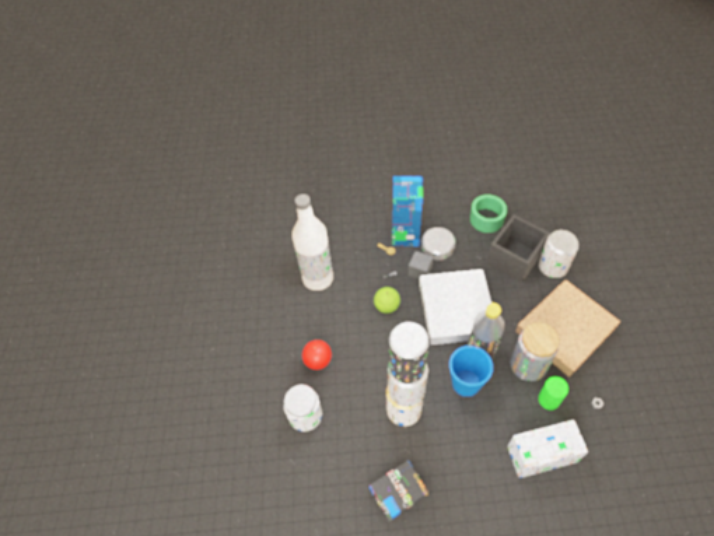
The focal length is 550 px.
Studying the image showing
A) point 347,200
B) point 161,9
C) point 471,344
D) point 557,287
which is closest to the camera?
point 471,344

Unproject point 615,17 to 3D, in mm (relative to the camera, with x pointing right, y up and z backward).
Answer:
(978, 949, -2012)

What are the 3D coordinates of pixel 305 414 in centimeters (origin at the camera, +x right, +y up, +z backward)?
(-10.2, -29.6, -113.7)

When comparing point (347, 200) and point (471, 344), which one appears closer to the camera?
point (471, 344)

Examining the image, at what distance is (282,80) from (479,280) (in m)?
1.015

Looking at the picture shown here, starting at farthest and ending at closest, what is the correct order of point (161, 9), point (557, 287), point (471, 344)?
point (161, 9) → point (557, 287) → point (471, 344)

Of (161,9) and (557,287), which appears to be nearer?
(557,287)

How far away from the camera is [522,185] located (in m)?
1.567

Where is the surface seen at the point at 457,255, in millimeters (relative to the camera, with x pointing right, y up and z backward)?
(263, 33, -1442)

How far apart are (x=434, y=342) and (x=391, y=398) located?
0.231 meters

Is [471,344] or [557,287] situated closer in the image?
[471,344]

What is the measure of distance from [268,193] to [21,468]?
855mm

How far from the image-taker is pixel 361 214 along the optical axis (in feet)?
5.034

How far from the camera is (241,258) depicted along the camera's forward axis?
147.3 cm

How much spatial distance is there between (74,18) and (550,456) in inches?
87.14

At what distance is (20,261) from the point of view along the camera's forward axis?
59.19 inches

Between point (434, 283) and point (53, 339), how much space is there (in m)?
0.916

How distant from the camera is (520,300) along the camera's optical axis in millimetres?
1358

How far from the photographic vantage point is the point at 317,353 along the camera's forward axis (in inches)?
49.04

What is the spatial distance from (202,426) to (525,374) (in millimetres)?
713

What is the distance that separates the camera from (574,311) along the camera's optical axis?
4.242 feet

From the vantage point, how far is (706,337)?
1273 millimetres

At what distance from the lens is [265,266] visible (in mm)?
1454
